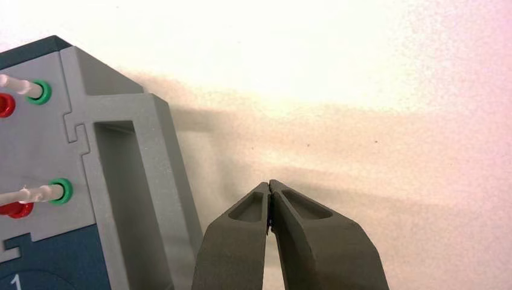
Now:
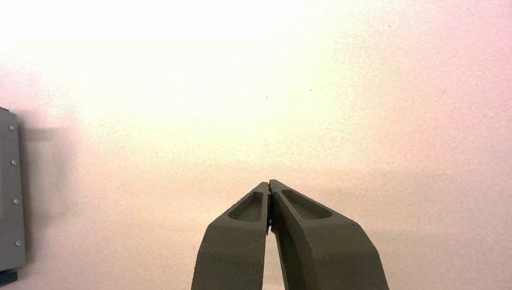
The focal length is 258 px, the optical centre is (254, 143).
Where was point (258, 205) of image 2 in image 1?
on the gripper
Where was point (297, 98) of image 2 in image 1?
[335, 145]
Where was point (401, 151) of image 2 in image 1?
[477, 245]
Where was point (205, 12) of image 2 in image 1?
out of view
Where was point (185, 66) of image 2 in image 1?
[171, 73]
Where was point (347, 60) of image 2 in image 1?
[416, 92]
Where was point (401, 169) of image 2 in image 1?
[474, 270]
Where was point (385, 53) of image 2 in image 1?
[475, 87]
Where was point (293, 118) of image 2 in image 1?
[326, 175]
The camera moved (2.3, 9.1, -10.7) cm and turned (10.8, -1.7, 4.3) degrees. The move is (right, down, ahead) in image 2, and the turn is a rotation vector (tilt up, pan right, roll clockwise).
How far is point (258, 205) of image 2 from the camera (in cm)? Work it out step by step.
Match in image 1: it moves with the camera, so can't triangulate
Depth by eye ≈ 10.3 cm
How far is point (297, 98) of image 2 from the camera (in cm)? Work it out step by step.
Match in image 1: (335, 145)
Lens distortion: small
Without the rotation = (335, 145) rotated by (-10.8, 1.7, -4.3) degrees = (347, 188)
Disparity in y = 188 − 98 = 90 px
Pixels from centre = 188 − 143 = 45 px
Depth = (focal length × move down − pixels from centre × move ahead) ÷ disparity = (258 × 9.1 − 45 × (-10.7)) ÷ 90 = (2347.8 − (-481.5)) ÷ 90 = 2829.3 ÷ 90 = 31.4 cm
